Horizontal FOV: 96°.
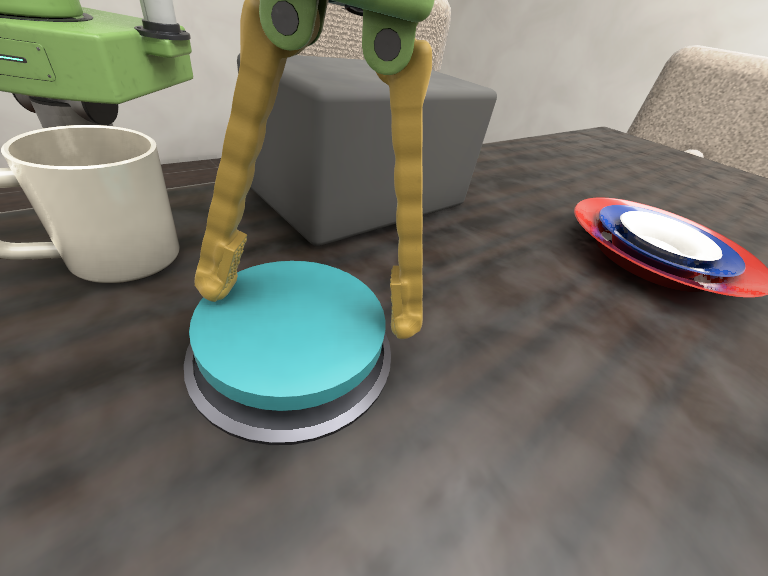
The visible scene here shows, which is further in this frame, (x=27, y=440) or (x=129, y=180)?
(x=129, y=180)

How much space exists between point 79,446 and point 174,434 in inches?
1.56

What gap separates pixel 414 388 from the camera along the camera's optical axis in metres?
0.216

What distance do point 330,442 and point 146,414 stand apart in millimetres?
96

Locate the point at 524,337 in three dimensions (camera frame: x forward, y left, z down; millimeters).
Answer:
(267, -108, 38)

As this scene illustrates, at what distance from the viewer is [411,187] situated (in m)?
0.151

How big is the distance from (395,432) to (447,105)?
0.926 feet

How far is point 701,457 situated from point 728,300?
9.34 inches

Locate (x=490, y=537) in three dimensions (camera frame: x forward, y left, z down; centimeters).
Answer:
(15.9, -4.9, 11.5)

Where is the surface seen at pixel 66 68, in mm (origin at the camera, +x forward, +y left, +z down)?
(550, 504, -349)

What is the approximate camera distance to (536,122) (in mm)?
2411

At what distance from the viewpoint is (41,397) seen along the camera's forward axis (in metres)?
0.178

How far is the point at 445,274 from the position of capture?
316 mm

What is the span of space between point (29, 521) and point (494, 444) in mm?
212

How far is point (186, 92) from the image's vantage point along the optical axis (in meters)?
1.949

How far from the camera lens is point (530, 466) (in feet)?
0.618

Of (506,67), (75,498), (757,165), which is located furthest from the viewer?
(506,67)

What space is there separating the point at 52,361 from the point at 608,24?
2.745m

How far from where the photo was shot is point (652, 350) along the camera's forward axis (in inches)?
10.94

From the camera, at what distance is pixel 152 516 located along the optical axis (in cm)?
14.7

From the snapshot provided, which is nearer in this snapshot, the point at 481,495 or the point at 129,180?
the point at 481,495

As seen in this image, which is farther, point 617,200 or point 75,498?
point 617,200

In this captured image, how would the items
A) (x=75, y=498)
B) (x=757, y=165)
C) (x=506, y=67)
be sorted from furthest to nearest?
1. (x=506, y=67)
2. (x=757, y=165)
3. (x=75, y=498)
